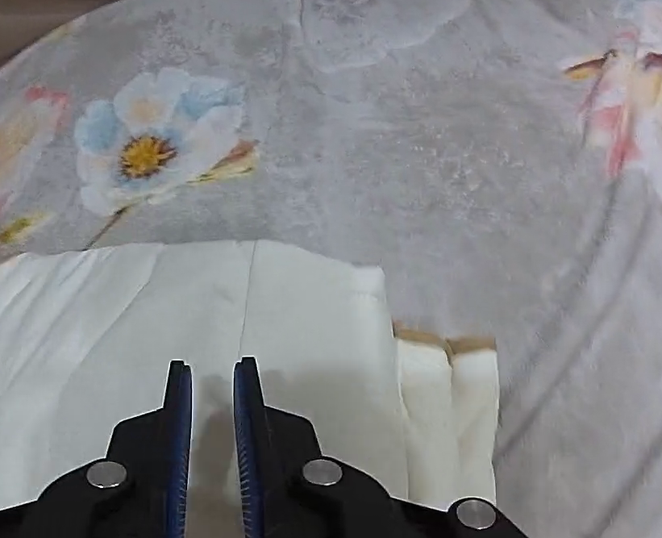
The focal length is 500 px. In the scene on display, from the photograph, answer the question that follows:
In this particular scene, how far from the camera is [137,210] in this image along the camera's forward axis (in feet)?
1.256

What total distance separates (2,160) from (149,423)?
49.7 cm

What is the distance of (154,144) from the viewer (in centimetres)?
41.3

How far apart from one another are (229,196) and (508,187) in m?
0.202

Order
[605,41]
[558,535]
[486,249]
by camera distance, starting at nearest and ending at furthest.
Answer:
[558,535] < [486,249] < [605,41]

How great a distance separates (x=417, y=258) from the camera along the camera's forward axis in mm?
306

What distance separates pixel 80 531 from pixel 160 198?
0.356 m

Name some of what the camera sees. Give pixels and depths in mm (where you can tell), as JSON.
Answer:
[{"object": "garment", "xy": [129, 341]}, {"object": "floral blanket", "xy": [571, 236], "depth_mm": 285}]

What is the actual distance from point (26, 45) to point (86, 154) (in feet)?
0.915

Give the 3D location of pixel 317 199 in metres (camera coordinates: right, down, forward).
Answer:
(-0.009, -0.048, 0.346)

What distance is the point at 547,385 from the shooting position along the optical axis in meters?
0.242

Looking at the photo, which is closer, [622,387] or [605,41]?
[622,387]

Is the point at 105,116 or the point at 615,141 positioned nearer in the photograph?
the point at 615,141

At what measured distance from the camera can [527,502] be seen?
8.39 inches

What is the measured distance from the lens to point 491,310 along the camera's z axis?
0.903 ft

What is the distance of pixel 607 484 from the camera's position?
8.14 inches

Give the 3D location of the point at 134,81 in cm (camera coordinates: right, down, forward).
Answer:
(-18.6, -18.6, 43.9)

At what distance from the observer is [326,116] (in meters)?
0.379
